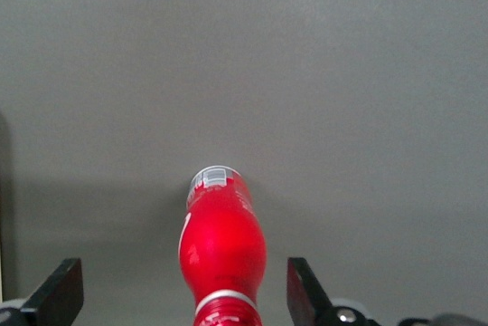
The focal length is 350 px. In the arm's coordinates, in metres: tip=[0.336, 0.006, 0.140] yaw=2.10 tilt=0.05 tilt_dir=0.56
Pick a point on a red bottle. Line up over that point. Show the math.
Red bottle: at (221, 244)
Going straight down, the gripper lands at: (185, 230)
Gap right in the picture ≈ 0.019 m
Gap up in the picture ≈ 0.001 m
Picture right, in the arm's axes = (cos(yaw), sin(yaw)) = (cos(2.10), sin(2.10)) = (-0.505, 0.863)
Picture up, in the arm's axes = (-sin(yaw), cos(yaw)) = (-0.863, -0.505)
Move = gap right × picture right + gap up × picture up = 0.019 × (-0.505, 0.863) + 0.001 × (-0.863, -0.505) = (-0.010, 0.016) m
Goal = tip + move = (0.336, 0.006) + (-0.010, 0.016) = (0.326, 0.022) m
Length of the move = √((-0.010)² + 0.016²) = 0.019 m
Lined up to begin with (within 0.02 m)? 0.019 < 0.02, so yes
